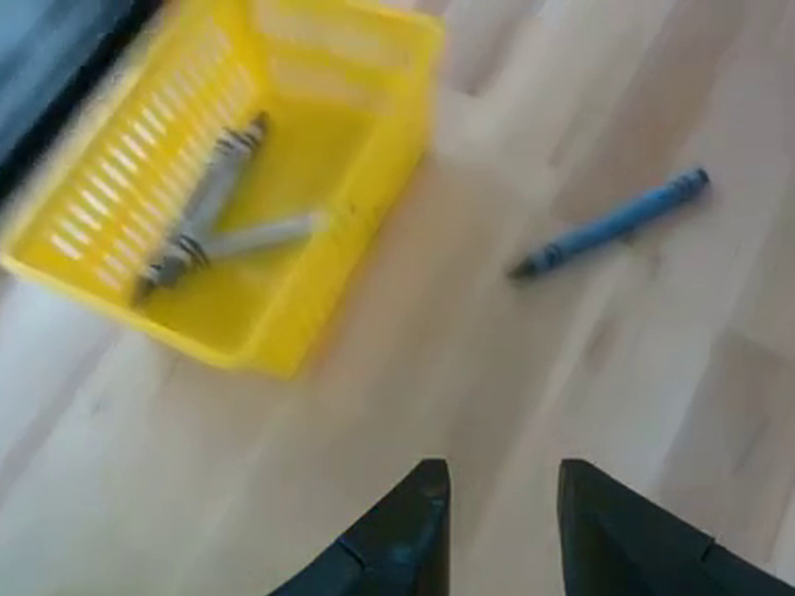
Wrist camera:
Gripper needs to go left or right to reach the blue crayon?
right

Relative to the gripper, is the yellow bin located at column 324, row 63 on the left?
Yes

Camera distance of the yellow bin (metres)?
Somewhere near 0.288m.

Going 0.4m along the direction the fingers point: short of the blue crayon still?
No

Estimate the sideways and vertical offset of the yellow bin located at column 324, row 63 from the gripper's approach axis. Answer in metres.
You'd move 0.065m left and 0.085m up.

